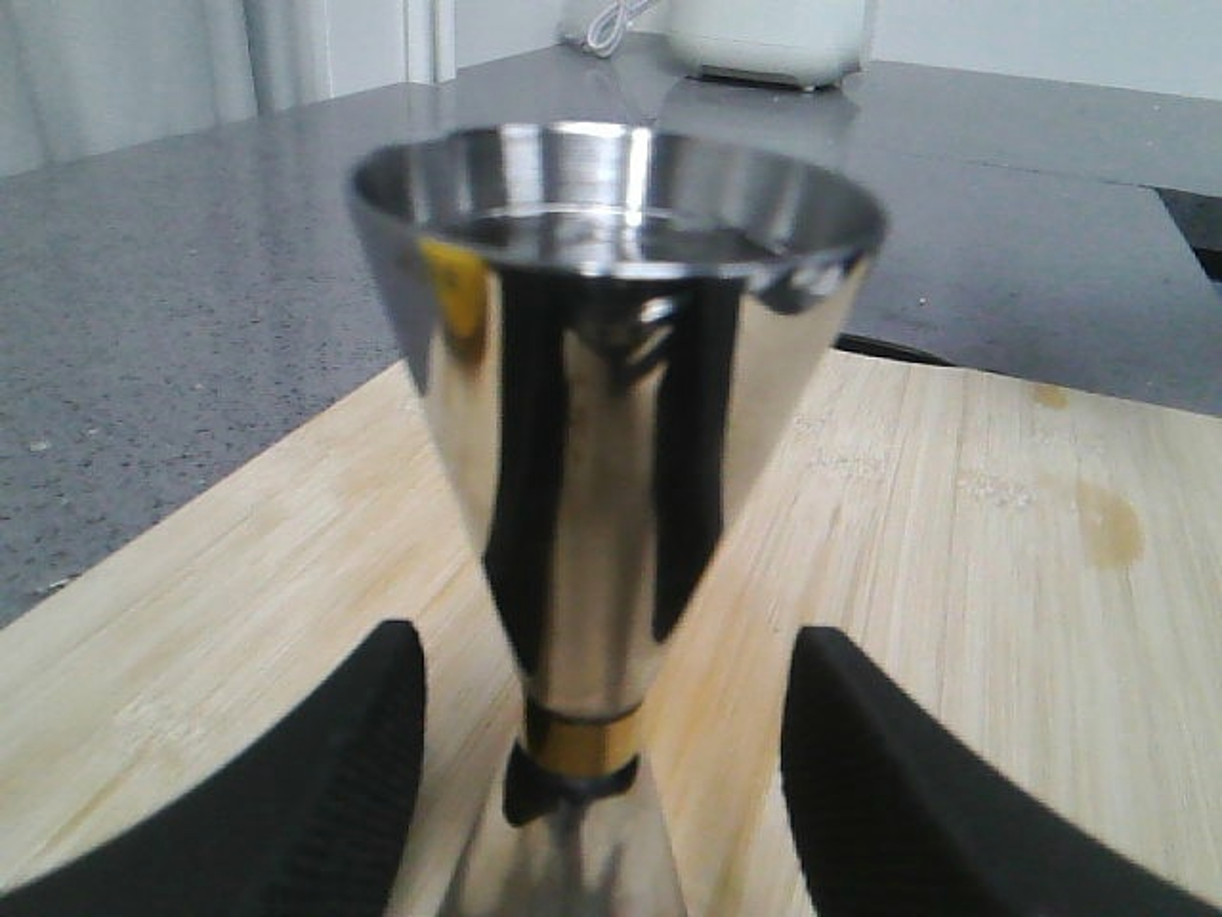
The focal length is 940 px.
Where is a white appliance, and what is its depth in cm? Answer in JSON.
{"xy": [795, 42], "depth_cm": 92.1}
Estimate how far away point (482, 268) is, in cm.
6.5
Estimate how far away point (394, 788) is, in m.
0.10
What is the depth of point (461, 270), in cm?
6.6
